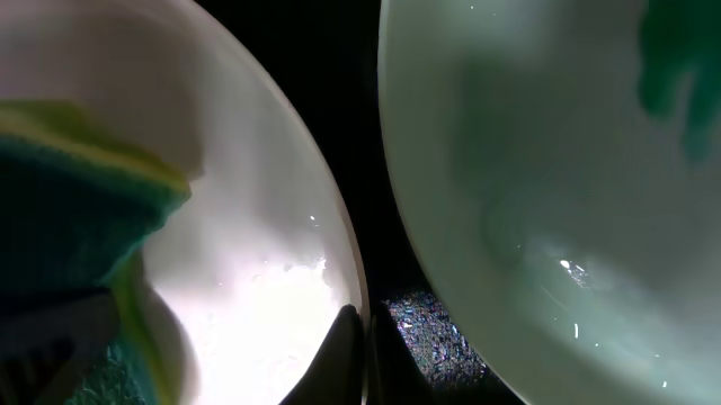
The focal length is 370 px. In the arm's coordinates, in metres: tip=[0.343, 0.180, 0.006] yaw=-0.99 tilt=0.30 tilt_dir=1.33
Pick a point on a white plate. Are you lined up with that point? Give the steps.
White plate: pixel (254, 268)
Spot straight below the gripper: (363, 315)
Error right in the picture ≈ -0.033 m
Error up in the picture ≈ 0.012 m
Picture right, in the arm's axes = (cos(yaw), sin(yaw)) = (cos(-0.99), sin(-0.99)) = (0.549, -0.836)
Picture up, in the arm's axes = (-sin(yaw), cos(yaw)) = (0.836, 0.549)
Move = error right · picture right + error up · picture up = -0.033 · (0.549, -0.836) + 0.012 · (0.836, 0.549) = (-0.008, 0.034) m
Target = tip + move = (0.343, 0.180) + (-0.008, 0.034) = (0.335, 0.214) m
Length of the move = √((-0.008)² + 0.034²) = 0.035 m
Lined up (within 0.02 m)? 0.035 ≥ 0.02, so no
